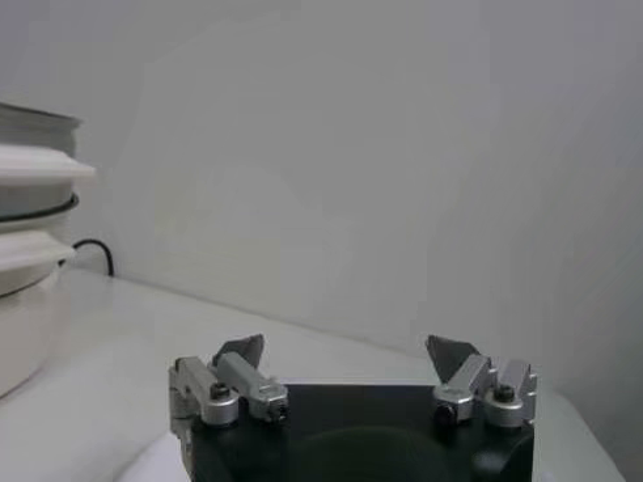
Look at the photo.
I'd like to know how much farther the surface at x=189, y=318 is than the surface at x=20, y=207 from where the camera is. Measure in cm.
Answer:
24.1 centimeters
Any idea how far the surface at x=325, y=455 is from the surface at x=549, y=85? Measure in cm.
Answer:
48.7 centimeters
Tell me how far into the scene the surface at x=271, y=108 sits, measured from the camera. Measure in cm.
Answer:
54.8 centimeters
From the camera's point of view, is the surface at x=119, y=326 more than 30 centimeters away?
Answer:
Yes
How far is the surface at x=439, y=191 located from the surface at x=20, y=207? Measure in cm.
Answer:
41.6 centimeters
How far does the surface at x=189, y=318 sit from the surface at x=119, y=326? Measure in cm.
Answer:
8.2 centimeters
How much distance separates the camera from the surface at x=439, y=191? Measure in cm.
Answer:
51.6 centimeters
